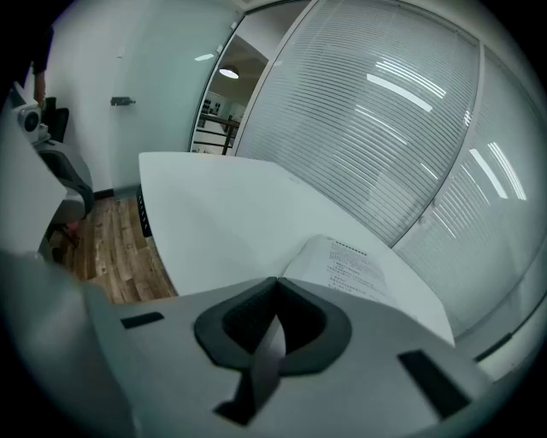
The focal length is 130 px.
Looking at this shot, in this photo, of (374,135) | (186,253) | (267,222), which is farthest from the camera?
(374,135)

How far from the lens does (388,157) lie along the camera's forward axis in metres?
0.386

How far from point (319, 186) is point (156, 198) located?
582mm

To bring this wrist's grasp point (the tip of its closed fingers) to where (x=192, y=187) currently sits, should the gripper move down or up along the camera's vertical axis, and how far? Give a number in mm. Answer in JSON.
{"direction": "up", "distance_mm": 107}

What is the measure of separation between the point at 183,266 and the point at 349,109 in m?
0.715

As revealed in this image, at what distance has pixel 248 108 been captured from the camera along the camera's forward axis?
661 millimetres

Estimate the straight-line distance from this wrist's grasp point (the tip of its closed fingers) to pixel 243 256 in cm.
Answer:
6.6

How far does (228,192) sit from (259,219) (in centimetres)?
9.2

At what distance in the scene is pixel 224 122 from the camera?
154.5 cm

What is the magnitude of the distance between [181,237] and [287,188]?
0.338m

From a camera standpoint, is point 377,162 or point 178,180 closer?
point 178,180

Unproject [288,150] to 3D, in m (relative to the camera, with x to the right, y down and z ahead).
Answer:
(0.061, -0.329, 0.616)

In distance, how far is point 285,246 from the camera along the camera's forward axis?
0.208 metres

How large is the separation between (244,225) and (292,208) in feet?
0.508

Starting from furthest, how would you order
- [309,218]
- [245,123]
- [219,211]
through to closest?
1. [245,123]
2. [309,218]
3. [219,211]

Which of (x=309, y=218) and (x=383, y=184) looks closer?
(x=309, y=218)

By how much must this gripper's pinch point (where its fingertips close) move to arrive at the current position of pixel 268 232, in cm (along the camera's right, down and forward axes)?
(-0.6, -2.4, 11.3)

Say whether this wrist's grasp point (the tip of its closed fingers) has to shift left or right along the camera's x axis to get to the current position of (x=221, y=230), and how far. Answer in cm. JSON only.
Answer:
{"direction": "left", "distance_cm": 7.3}

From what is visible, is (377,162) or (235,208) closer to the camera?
(235,208)

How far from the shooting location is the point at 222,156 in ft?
1.404

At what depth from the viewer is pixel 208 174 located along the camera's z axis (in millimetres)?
289

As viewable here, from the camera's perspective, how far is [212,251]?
0.147 m

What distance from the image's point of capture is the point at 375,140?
39.6 cm

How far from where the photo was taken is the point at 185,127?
1.026 metres

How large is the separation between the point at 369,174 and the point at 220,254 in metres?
0.579

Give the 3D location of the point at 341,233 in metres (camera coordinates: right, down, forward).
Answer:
(0.177, 0.050, 0.327)

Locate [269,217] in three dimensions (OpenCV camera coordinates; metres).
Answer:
(-0.013, 0.004, 0.253)
